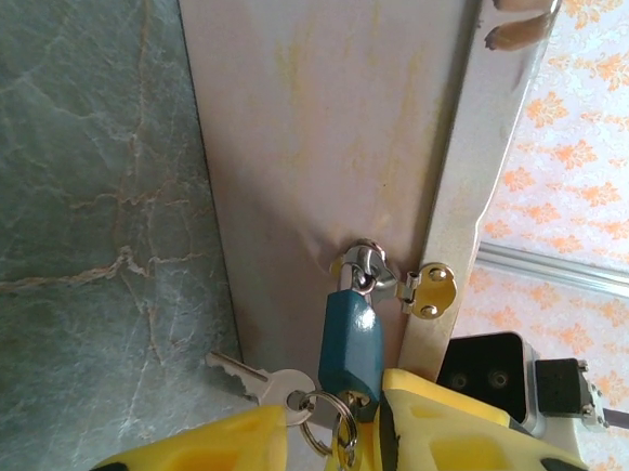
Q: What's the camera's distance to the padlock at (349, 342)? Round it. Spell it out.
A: Ten centimetres.
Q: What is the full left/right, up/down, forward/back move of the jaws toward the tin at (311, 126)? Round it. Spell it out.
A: One centimetre to the left, five centimetres up and five centimetres forward.
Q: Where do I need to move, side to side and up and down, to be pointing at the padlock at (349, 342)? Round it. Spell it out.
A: Zero centimetres to the right and one centimetre up.
